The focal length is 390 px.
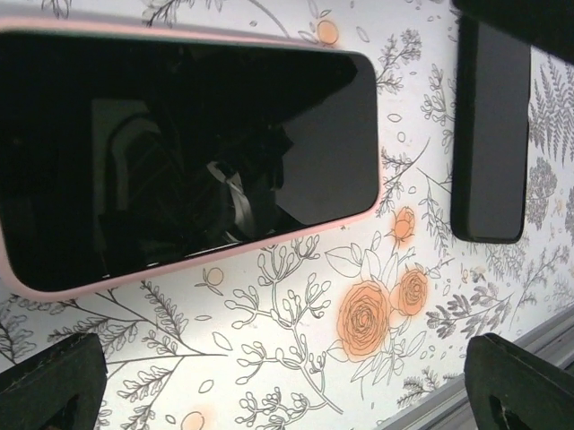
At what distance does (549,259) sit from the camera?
1.108ft

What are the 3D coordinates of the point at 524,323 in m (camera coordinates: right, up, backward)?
(0.189, -0.087, -0.311)

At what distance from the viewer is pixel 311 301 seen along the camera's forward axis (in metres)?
0.176

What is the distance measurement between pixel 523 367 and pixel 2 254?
0.122 m

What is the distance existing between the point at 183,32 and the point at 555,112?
339mm

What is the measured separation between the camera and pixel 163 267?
123mm

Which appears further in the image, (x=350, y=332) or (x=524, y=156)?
(x=524, y=156)

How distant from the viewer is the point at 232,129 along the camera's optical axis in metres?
0.135

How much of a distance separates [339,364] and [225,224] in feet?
0.324

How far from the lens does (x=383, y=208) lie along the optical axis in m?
0.205

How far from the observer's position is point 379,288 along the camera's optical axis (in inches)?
8.05

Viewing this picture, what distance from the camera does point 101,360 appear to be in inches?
3.73

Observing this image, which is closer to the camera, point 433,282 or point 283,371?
point 283,371

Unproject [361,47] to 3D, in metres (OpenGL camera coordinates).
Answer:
(0.037, 0.083, -0.193)

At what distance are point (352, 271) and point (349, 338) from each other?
33 millimetres

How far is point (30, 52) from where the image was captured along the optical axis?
98 mm

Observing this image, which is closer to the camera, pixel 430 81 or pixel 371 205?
pixel 371 205
